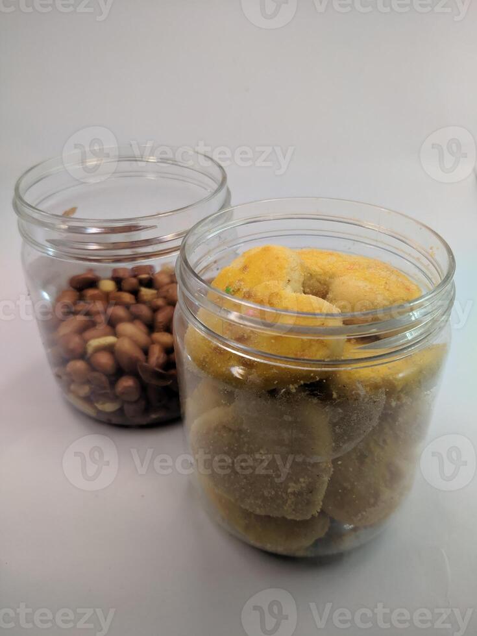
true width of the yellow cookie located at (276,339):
44 millimeters.
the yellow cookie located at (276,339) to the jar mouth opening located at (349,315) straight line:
23 millimeters.
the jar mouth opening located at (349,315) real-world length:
85 millimeters.
